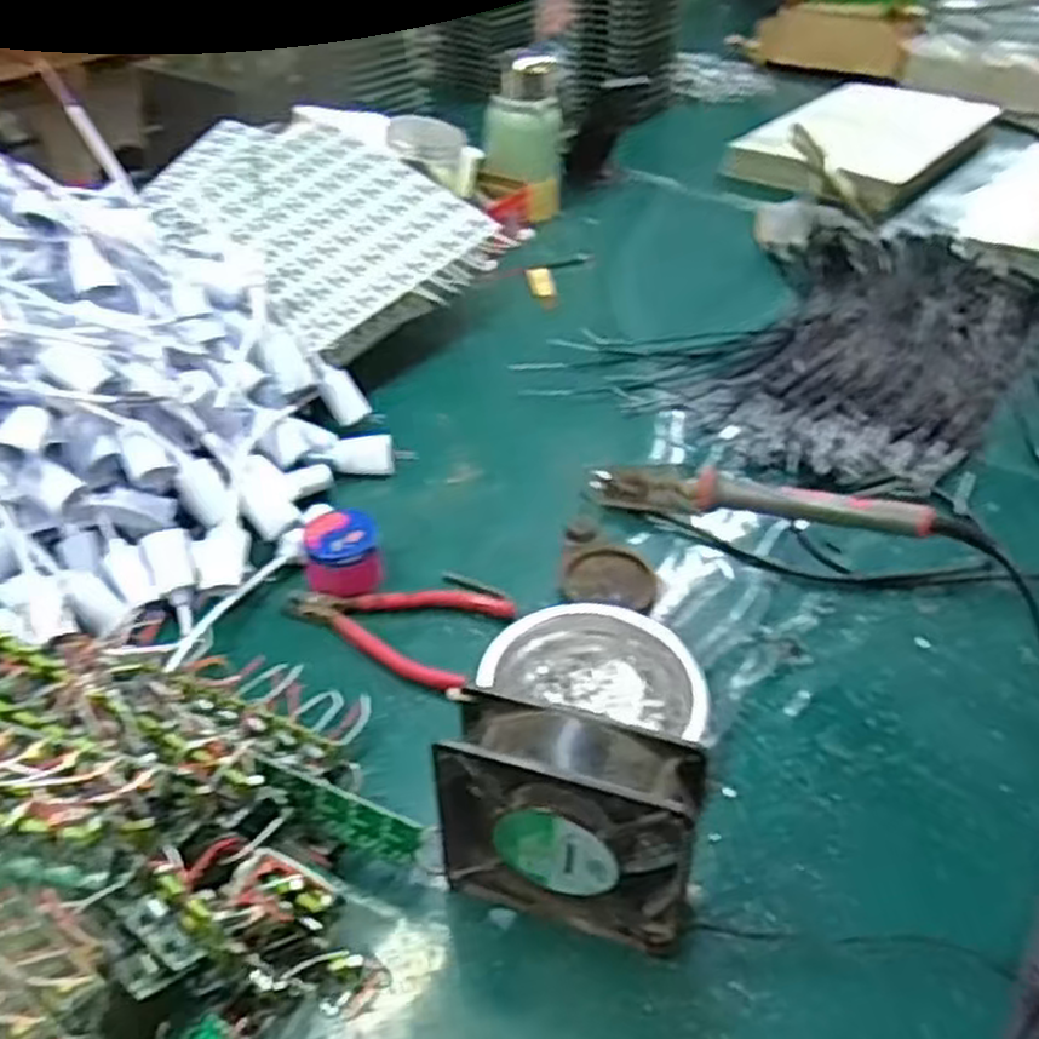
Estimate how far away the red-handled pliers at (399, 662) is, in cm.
66.0
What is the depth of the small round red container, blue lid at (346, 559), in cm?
67.8
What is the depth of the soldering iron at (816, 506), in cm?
59.6
